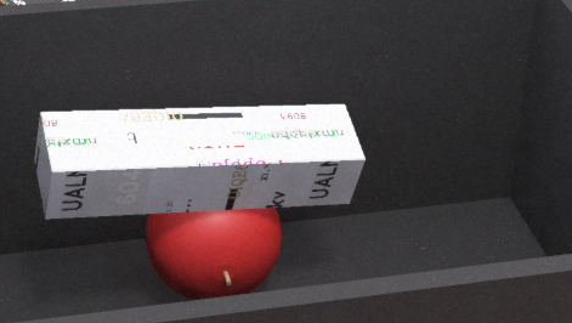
Depth estimate for the spot at pixel (317,281), please. Round it. Use a full sentence. The camera depth at the spot at pixel (317,281) is 91 centimeters.
farther from camera: the spot at pixel (408,153) than the spot at pixel (279,152)? Answer yes or no. Yes.
Distance of the box @ (196,159) from the lens? Round it. Use a full sentence. From the lens, the box @ (196,159) is about 81 centimeters away.
Does the spot at pixel (284,293) lie farther from the camera than the spot at pixel (224,75)? Answer yes or no. No.
The spot at pixel (213,236) — depth? Round it. Use a full sentence. Measured from the camera, the spot at pixel (213,236) is 84 centimeters away.
What's the 3D distance the box @ (196,159) to the spot at pixel (251,275)? Round it. Use a full sentence. The estimated distance from the spot at pixel (251,275) to the box @ (196,159) is 9 centimeters.
